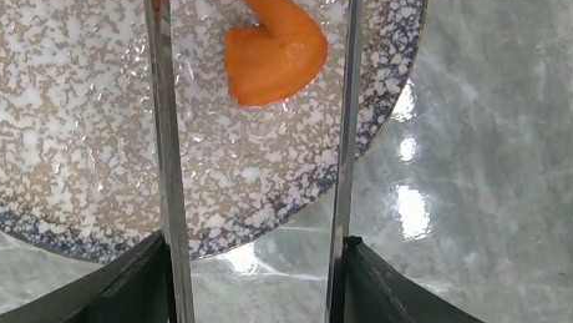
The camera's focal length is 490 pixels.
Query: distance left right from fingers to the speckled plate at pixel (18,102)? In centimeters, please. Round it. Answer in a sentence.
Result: Centering the tool tip on the speckled plate at pixel (18,102) calls for a sideways translation of 13cm left.
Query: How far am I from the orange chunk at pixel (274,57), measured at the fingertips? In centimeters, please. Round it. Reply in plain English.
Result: Distance from the fingertips to the orange chunk at pixel (274,57): 10cm.
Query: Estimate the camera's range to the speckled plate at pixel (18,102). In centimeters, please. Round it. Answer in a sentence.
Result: The camera's distance to the speckled plate at pixel (18,102) comes out to 24cm.
